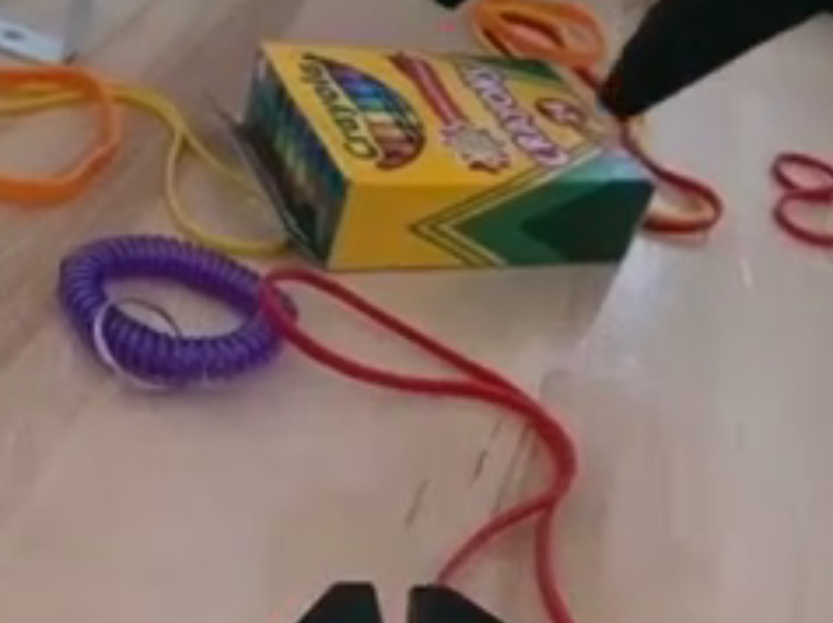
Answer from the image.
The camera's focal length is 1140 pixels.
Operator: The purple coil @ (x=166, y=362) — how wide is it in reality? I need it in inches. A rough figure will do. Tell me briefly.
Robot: Around 2 in across.
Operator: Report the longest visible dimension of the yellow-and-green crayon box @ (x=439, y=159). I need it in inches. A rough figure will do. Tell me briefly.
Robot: That's around 4 in.
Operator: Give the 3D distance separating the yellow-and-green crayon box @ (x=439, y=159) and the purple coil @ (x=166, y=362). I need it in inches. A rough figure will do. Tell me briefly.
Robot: About 4 in, straight-line.
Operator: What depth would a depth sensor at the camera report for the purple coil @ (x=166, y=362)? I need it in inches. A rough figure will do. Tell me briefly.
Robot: Depth: 10 in.
